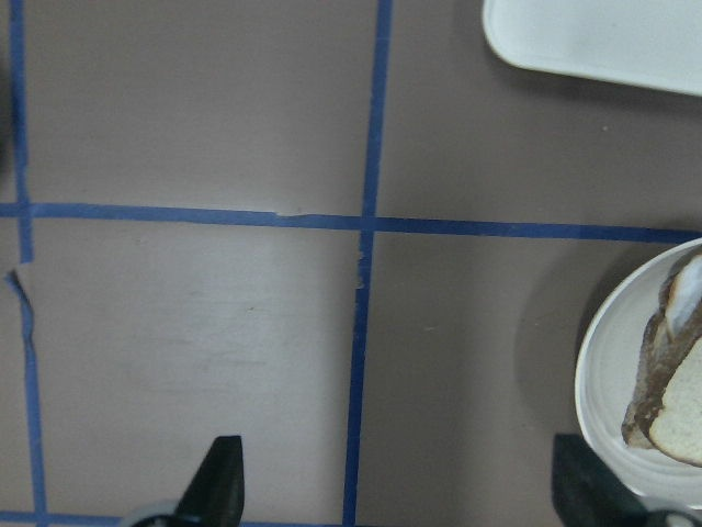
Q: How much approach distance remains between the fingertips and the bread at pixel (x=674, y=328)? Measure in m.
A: Approx. 0.188 m.
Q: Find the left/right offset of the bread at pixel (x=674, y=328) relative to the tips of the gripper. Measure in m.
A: Roughly 0.204 m right.
